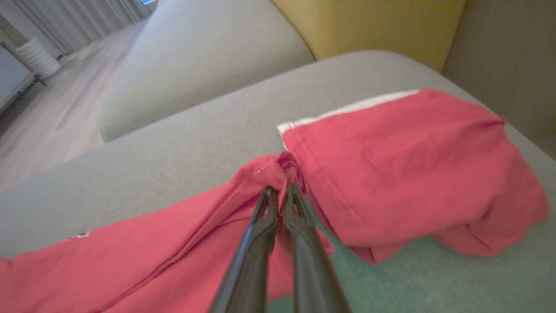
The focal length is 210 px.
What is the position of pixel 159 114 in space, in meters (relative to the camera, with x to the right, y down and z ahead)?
(-0.266, -0.132, 0.474)

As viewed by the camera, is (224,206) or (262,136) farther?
(262,136)

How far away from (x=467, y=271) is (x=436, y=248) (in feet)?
0.074

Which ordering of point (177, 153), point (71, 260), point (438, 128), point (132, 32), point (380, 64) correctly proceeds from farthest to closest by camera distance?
point (132, 32) → point (380, 64) → point (177, 153) → point (71, 260) → point (438, 128)

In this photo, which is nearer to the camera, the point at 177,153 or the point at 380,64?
the point at 177,153

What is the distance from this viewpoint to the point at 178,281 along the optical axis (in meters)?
0.140

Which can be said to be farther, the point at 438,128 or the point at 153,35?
the point at 153,35

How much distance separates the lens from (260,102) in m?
0.305

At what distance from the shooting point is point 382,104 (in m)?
0.207

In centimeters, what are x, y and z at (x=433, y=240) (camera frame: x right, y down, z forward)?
(11.4, 4.9, 15.4)

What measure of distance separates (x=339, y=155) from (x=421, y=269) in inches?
3.94

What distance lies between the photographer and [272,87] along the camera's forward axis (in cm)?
33.0

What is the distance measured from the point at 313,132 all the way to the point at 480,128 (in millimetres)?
131

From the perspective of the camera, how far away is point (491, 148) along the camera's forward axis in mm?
157

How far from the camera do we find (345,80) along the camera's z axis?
296 millimetres

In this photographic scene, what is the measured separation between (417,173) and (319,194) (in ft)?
0.236

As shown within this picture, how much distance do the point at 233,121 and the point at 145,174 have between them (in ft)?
0.418

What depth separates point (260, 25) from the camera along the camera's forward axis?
539 millimetres

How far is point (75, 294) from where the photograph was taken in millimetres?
162

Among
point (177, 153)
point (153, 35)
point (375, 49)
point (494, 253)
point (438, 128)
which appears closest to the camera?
point (494, 253)

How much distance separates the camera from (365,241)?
13.3cm

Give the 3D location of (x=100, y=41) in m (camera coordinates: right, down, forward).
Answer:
(-2.344, -1.740, 2.694)

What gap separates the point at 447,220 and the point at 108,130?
62.6 centimetres
